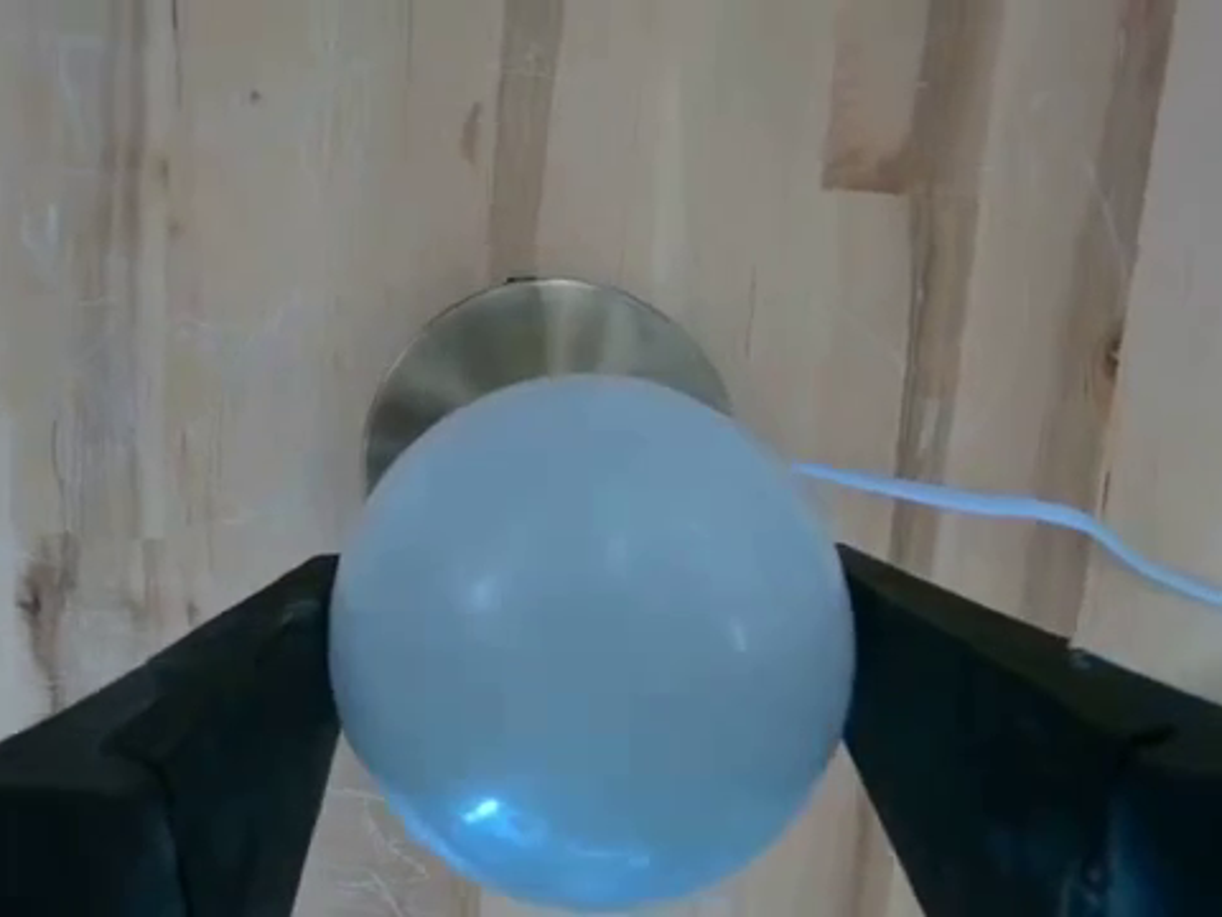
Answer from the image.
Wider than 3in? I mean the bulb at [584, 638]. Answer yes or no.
no
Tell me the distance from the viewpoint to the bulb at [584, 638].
8.3cm
